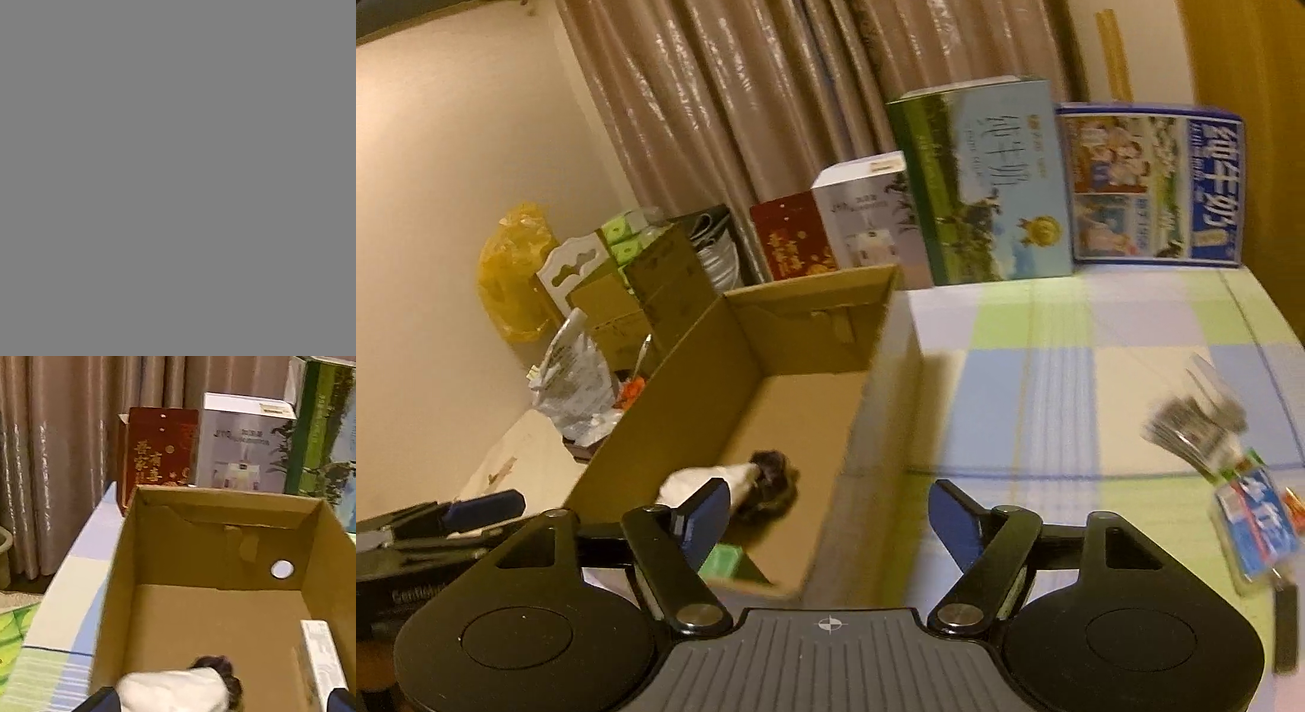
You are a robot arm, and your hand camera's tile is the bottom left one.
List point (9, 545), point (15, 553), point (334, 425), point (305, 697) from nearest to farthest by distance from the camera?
point (305, 697)
point (334, 425)
point (9, 545)
point (15, 553)

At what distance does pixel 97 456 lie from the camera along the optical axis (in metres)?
1.621

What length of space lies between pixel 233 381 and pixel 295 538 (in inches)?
44.06

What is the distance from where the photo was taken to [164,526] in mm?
486

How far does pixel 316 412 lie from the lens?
1.930 ft

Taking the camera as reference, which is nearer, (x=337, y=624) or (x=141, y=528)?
(x=337, y=624)

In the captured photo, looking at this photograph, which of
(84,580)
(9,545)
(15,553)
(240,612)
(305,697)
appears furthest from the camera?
(15,553)

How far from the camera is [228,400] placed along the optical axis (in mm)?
637

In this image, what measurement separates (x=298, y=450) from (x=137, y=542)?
11.43 inches

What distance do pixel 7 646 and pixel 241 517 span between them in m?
0.443

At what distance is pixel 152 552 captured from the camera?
0.502 meters

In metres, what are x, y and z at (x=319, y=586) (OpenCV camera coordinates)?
(0.155, 0.056, 0.458)

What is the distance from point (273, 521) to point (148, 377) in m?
1.125

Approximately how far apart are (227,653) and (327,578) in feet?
0.433

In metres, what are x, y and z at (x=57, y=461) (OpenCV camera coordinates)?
(-0.465, -0.288, 1.621)

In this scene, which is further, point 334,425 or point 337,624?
point 334,425

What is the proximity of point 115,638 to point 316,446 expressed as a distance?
43.6 centimetres

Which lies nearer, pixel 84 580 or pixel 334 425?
pixel 84 580

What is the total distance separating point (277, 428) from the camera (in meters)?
0.607

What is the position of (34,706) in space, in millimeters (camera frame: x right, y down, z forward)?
(-132, 149, 352)

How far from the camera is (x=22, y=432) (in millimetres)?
1549

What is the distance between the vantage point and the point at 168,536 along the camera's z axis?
1.612 ft

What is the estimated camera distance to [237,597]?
0.508 meters
